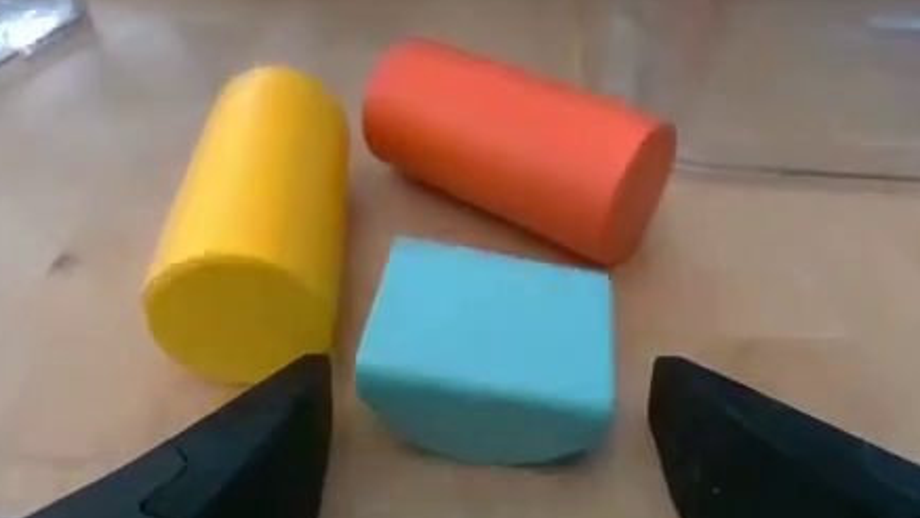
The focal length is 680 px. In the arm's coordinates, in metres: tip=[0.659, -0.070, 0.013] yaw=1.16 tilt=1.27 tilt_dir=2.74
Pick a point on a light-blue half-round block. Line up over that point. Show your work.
Light-blue half-round block: at (485, 350)
Spot straight below the gripper: (492, 396)
Gap right in the picture ≈ -0.002 m
Gap up in the picture ≈ -0.004 m
Picture right, in the arm's axes = (cos(yaw), sin(yaw)) = (cos(1.16), sin(1.16)) = (0.399, 0.917)
Picture up, in the arm's axes = (-sin(yaw), cos(yaw)) = (-0.917, 0.399)
Move = gap right × picture right + gap up × picture up = -0.002 × (0.399, 0.917) + (-0.004) × (-0.917, 0.399) = (0.003, -0.003) m
New position = tip + move = (0.659, -0.070) + (0.003, -0.003) = (0.662, -0.073) m
Distance to move = √(0.003² + (-0.003)²) = 0.004 m
Lined up before the move (within 0.02 m)? 0.004 < 0.02, so yes
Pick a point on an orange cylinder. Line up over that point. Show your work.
Orange cylinder: at (518, 144)
Spot straight below the gripper: (492, 396)
Gap right in the picture ≈ 0.008 m
Gap up in the picture ≈ 0.044 m
Picture right, in the arm's axes = (cos(yaw), sin(yaw)) = (cos(1.16), sin(1.16)) = (0.399, 0.917)
Picture up, in the arm's axes = (-sin(yaw), cos(yaw)) = (-0.917, 0.399)
Move = gap right × picture right + gap up × picture up = 0.008 × (0.399, 0.917) + 0.044 × (-0.917, 0.399) = (-0.037, 0.025) m
New position = tip + move = (0.659, -0.070) + (-0.037, 0.025) = (0.622, -0.045) m
Distance to move = √((-0.037)² + 0.025²) = 0.045 m
Lined up before the move (within 0.02 m)? 0.045 ≥ 0.02, so no
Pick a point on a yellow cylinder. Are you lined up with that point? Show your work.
Yellow cylinder: at (251, 220)
Spot straight below the gripper: (492, 396)
Gap right in the picture ≈ -0.037 m
Gap up in the picture ≈ 0.015 m
Picture right, in the arm's axes = (cos(yaw), sin(yaw)) = (cos(1.16), sin(1.16)) = (0.399, 0.917)
Picture up, in the arm's axes = (-sin(yaw), cos(yaw)) = (-0.917, 0.399)
Move = gap right × picture right + gap up × picture up = -0.037 × (0.399, 0.917) + 0.015 × (-0.917, 0.399) = (-0.029, -0.028) m
New position = tip + move = (0.659, -0.070) + (-0.029, -0.028) = (0.630, -0.098) m
Distance to move = √((-0.029)² + (-0.028)²) = 0.040 m
Lined up (within 0.02 m)? 0.040 ≥ 0.02, so no
